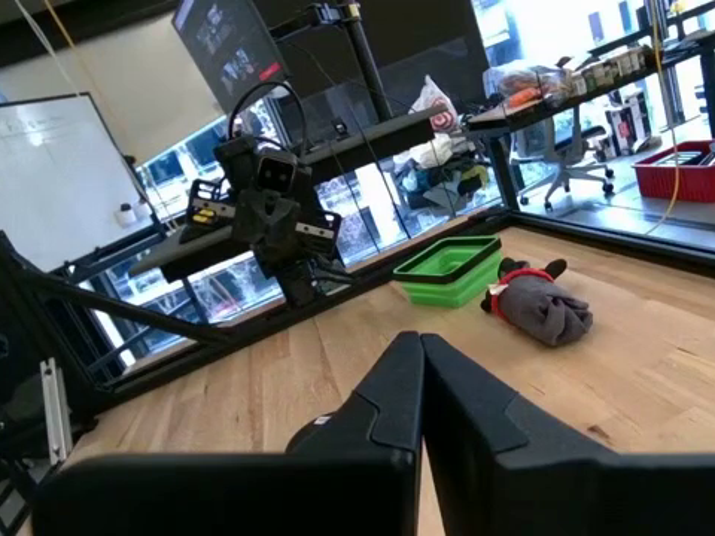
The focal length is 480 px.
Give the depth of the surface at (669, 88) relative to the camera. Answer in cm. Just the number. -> 351.3
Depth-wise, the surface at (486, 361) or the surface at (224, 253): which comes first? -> surface at (486, 361)
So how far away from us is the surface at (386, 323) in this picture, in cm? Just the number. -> 62.8
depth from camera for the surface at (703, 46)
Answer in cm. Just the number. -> 223.5
